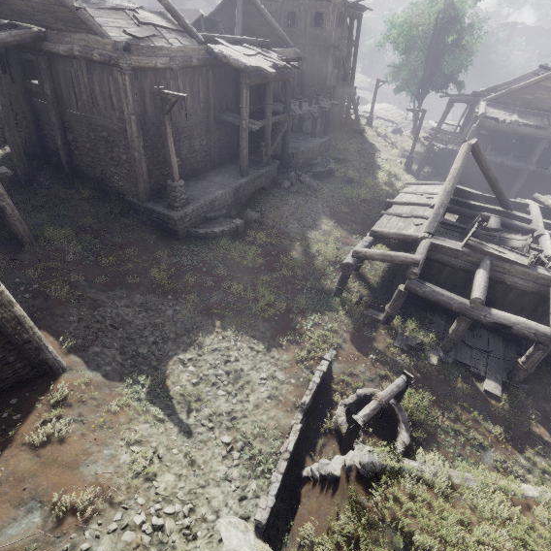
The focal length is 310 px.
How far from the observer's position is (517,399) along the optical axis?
1061cm

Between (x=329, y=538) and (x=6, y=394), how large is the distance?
282 inches

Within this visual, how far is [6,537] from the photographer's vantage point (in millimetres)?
4964

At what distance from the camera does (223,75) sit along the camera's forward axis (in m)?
16.1

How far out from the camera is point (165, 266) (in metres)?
12.7

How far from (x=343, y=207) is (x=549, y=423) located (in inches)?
556

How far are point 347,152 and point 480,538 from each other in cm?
2646

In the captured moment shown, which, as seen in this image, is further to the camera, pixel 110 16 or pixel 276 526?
pixel 110 16

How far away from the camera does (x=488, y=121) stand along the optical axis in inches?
878

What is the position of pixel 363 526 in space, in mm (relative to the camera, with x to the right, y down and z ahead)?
(1453, 4141, 5234)

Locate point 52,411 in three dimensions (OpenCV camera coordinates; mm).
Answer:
(-4802, 2929, 6820)

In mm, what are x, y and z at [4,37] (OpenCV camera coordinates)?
(-10462, -9202, 11837)

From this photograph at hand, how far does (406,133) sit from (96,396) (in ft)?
133

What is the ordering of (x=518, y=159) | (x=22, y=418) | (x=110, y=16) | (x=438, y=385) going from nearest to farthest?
1. (x=22, y=418)
2. (x=438, y=385)
3. (x=110, y=16)
4. (x=518, y=159)

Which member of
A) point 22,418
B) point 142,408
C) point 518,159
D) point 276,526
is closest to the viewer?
point 22,418

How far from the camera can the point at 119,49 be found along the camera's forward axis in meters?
11.5

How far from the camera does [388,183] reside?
23679 mm

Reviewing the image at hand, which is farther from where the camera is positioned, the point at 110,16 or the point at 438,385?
the point at 110,16

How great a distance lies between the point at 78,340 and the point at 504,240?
16199mm

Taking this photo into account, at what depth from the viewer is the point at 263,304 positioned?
39.8ft

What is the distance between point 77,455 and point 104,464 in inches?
21.7

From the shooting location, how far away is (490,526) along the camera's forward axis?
502 centimetres

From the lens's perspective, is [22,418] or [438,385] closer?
[22,418]
